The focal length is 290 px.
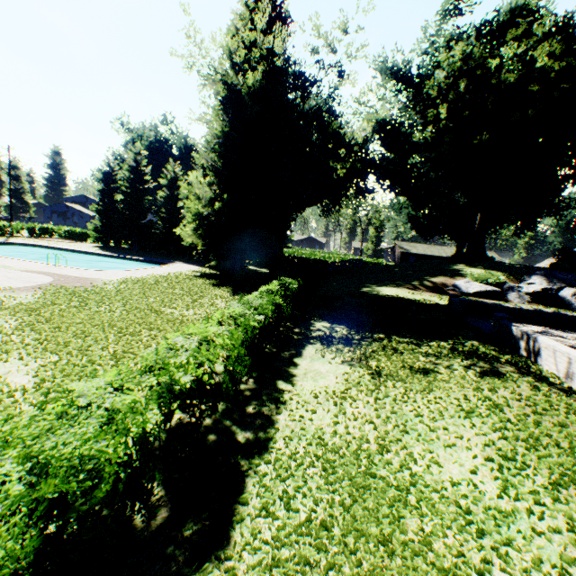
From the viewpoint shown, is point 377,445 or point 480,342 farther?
point 480,342

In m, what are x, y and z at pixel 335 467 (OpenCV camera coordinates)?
(0.77, 2.92, 4.69)

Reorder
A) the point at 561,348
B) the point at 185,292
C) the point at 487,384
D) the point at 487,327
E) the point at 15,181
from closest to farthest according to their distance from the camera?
the point at 487,384 → the point at 561,348 → the point at 487,327 → the point at 185,292 → the point at 15,181

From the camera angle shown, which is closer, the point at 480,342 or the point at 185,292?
the point at 480,342

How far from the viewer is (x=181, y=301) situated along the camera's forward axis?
1550cm

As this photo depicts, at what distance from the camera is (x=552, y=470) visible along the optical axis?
171 inches

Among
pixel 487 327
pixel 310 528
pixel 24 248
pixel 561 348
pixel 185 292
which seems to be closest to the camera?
pixel 310 528

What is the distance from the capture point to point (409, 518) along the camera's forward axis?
3826mm

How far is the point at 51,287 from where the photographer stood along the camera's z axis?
14.7 m

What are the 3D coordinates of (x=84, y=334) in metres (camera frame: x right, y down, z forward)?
(-6.74, 1.53, 9.52)

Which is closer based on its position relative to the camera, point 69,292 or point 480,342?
point 480,342

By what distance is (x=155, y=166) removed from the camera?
55094mm

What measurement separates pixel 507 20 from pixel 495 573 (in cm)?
4584

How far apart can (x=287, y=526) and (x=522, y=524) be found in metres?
2.97

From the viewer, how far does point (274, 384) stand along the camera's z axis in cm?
753

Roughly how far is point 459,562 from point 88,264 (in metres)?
38.7

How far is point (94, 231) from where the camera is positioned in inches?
1560

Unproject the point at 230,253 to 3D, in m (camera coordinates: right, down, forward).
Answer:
(-5.48, -3.33, 27.64)

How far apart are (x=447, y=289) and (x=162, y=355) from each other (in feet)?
88.3

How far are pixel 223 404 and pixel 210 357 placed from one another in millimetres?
1511

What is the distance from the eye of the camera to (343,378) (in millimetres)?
8062

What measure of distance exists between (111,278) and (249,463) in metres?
18.6

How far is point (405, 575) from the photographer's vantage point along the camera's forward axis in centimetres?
310
